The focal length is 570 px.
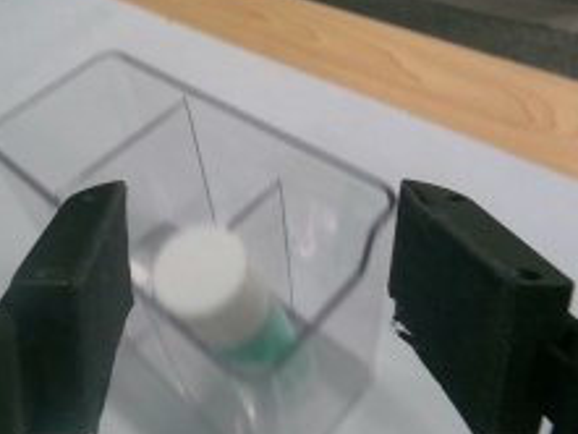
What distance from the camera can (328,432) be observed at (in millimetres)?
213

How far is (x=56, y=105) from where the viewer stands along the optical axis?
0.196 m

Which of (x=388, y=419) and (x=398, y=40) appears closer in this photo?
(x=388, y=419)

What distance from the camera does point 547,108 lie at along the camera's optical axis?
13.41 inches

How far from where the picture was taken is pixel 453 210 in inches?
3.68

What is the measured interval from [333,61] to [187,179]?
207 millimetres

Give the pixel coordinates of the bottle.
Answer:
[202, 267]

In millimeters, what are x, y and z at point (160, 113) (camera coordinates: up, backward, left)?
(39, -206, 48)

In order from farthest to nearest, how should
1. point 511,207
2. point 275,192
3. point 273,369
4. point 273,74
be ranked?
1. point 273,74
2. point 511,207
3. point 275,192
4. point 273,369

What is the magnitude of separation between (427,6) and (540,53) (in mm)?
326

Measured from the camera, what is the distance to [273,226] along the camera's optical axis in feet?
0.673

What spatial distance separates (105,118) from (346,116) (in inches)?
6.36

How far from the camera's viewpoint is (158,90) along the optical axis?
0.658 feet

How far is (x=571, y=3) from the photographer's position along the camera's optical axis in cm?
152.5

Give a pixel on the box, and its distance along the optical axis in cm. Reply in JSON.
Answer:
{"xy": [51, 98], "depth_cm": 19.4}

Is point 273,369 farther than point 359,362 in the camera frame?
No

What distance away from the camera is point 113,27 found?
416mm

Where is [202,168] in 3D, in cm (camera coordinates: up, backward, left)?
(1.8, -21.3, 3.3)
